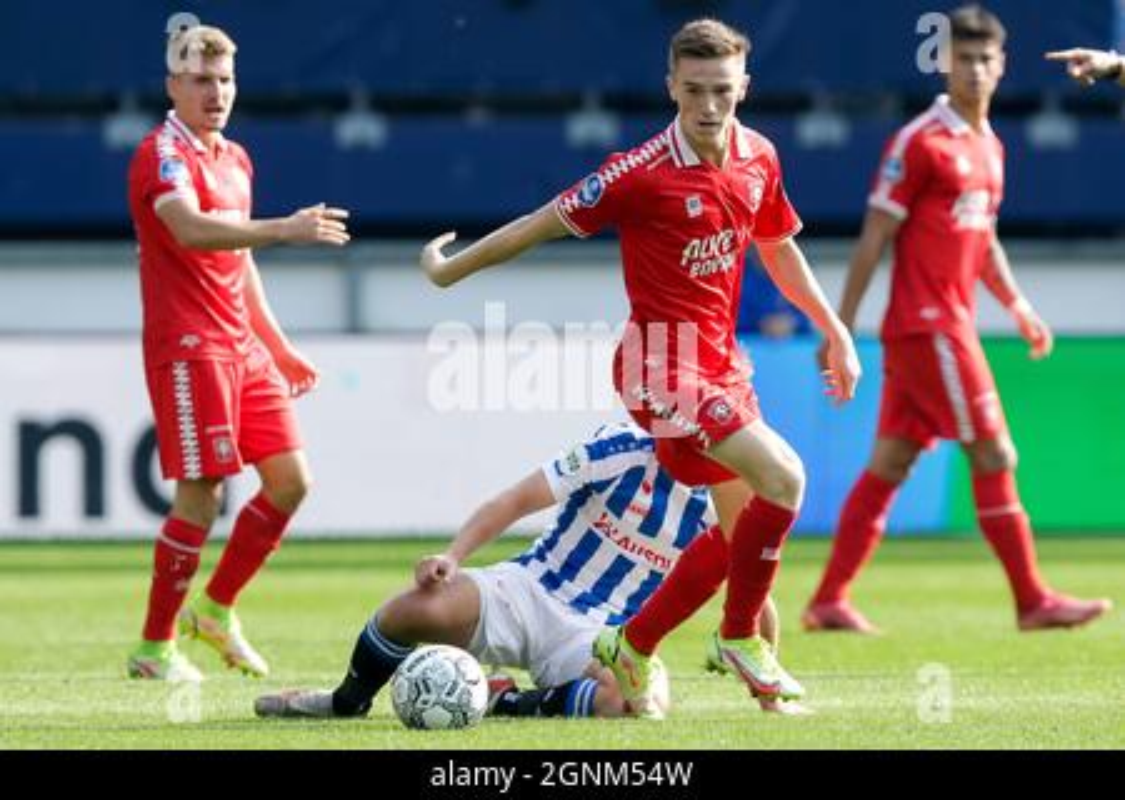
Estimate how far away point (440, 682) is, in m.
13.539
